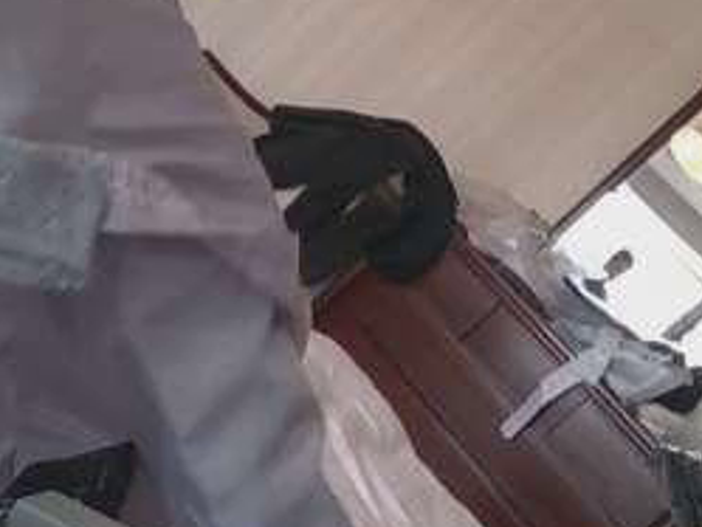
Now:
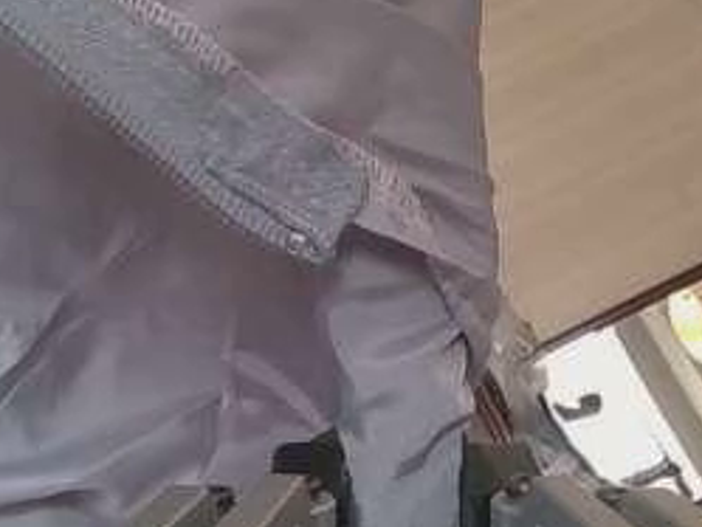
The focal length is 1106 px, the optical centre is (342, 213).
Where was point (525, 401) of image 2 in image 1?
[553, 287]
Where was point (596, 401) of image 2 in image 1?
[626, 257]
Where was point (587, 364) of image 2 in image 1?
[610, 226]
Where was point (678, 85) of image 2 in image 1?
out of view
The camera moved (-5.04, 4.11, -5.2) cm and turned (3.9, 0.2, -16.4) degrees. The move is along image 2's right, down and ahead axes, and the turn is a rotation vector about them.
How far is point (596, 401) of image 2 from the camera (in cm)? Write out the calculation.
Match in image 1: (626, 257)
Lens distortion: small
Corrected for the turn = (626, 257) rotated by (-3.9, -0.2, 16.4) degrees = (589, 410)
Disparity in y = 410 - 401 = 9 px, too small to triangulate
Estimated depth ≈ 356.0 cm
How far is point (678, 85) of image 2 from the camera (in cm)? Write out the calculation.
Match in image 1: out of view, so can't triangulate
Estimated depth ≈ 398.2 cm
